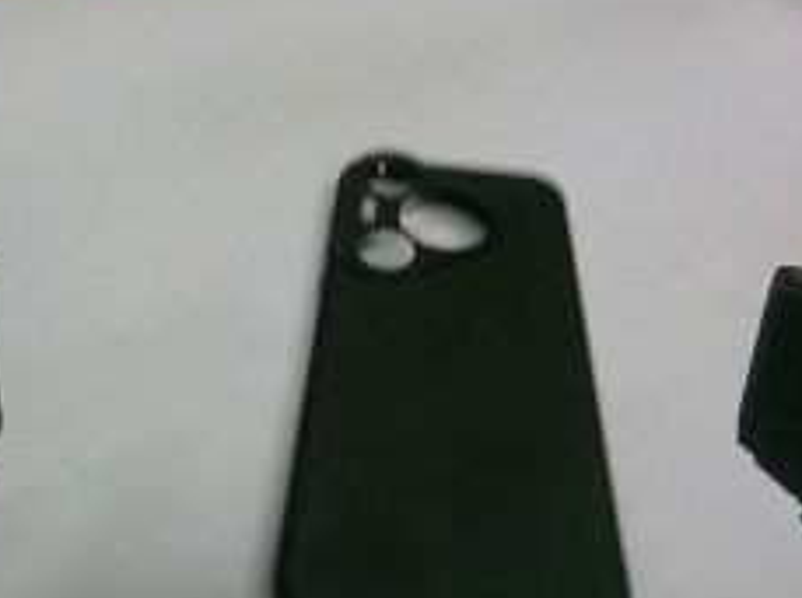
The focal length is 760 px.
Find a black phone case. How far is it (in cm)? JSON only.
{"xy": [450, 550], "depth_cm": 16.9}
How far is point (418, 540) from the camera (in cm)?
17.1
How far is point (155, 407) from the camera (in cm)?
20.6
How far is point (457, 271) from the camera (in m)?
0.23
